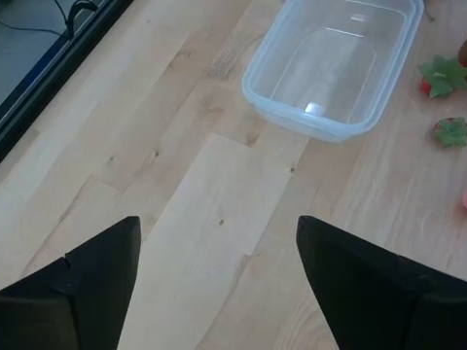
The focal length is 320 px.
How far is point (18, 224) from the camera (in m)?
0.331
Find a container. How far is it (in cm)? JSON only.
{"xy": [322, 73], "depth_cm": 34.1}
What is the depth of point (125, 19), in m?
0.428
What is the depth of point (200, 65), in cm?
37.4
